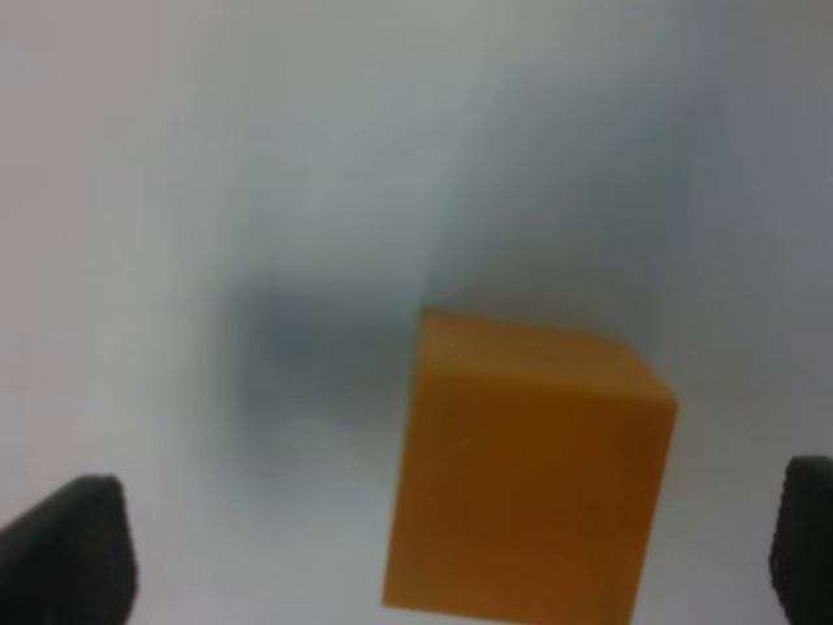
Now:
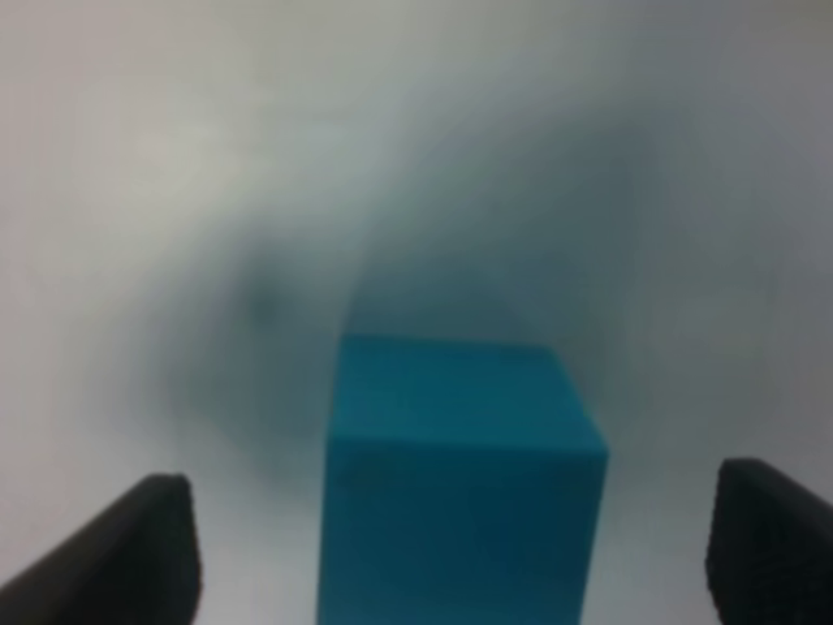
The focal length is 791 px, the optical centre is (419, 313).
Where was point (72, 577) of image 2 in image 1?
on the gripper
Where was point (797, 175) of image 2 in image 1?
out of view
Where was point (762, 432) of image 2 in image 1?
out of view
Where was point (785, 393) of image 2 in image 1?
out of view
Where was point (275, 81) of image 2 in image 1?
out of view
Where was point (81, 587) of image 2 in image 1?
on the gripper
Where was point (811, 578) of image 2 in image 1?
on the gripper
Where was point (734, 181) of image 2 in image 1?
out of view
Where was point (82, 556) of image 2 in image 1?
on the gripper
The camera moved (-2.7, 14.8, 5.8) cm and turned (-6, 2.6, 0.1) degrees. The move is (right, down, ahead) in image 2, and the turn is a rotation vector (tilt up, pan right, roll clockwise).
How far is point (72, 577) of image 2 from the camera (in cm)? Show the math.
In image 1: it moves with the camera, so can't triangulate
Depth by eye ≈ 8.8 cm
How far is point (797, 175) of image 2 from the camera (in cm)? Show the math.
In image 1: out of view, so can't triangulate
Depth by eye ≈ 14.4 cm
